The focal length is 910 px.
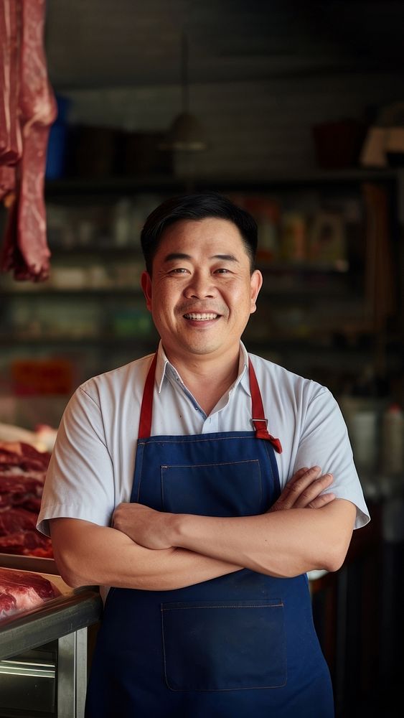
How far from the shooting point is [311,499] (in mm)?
1776

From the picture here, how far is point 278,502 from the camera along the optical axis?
5.96 ft

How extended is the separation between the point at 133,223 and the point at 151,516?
4.96m

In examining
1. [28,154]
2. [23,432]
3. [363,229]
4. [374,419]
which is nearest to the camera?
[28,154]

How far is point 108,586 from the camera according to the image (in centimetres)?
184

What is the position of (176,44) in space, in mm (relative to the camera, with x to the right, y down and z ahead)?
(-168, -2109, 6070)

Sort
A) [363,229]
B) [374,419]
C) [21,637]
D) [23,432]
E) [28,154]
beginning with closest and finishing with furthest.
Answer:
[21,637] < [28,154] < [23,432] < [374,419] < [363,229]

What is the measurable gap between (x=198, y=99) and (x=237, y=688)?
18.2ft

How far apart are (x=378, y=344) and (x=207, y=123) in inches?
83.7

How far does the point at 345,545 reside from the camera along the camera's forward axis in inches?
70.2

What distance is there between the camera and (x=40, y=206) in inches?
127

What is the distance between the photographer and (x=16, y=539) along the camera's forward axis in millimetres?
2381

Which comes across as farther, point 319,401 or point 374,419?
point 374,419

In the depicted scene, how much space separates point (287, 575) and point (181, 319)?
0.55 meters

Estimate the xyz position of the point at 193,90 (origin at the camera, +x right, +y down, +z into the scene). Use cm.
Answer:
(-6, -198, 668)

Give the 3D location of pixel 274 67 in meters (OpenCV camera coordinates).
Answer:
(0.51, -2.05, 6.38)

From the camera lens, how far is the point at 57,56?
634 centimetres

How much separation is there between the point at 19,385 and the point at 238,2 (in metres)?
3.17

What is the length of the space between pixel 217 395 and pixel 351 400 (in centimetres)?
363

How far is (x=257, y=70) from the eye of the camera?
6449 mm

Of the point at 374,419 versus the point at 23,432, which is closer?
the point at 23,432

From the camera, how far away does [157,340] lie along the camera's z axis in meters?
6.59

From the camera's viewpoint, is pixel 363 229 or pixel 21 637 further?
pixel 363 229
